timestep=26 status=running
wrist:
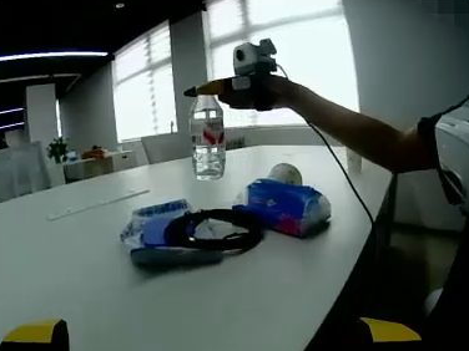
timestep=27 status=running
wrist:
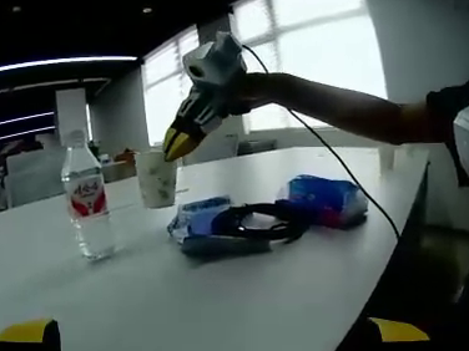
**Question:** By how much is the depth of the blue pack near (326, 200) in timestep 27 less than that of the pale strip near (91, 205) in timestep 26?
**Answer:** 0.237 m

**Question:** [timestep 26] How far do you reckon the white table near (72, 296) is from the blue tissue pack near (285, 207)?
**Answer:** Approx. 0.296 m

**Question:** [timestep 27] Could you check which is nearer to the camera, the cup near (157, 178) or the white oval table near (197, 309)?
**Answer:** The white oval table

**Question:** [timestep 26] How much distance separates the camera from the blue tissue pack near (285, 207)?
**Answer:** Approx. 0.366 m

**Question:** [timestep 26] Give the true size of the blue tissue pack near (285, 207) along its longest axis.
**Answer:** Approx. 0.142 m

